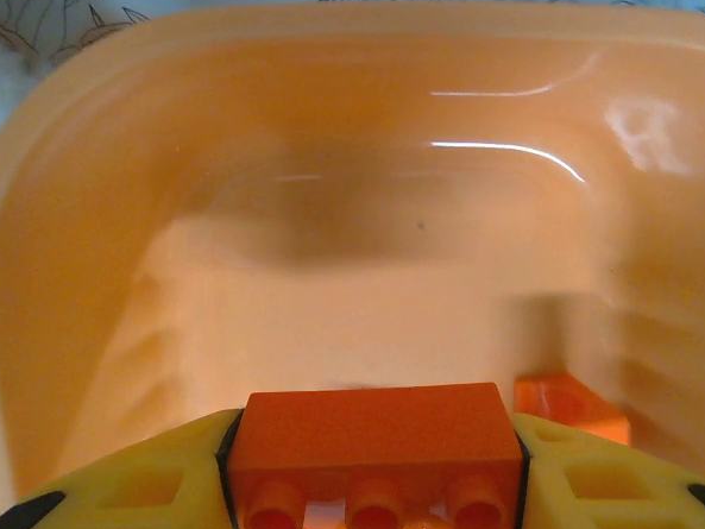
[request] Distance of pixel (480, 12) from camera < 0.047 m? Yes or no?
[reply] no
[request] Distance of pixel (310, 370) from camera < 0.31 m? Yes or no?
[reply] yes
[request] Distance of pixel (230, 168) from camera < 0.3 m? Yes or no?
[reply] yes
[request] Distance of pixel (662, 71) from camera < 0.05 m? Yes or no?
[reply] no
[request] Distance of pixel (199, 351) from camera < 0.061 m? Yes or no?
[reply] no
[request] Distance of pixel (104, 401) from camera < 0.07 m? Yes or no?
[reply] no
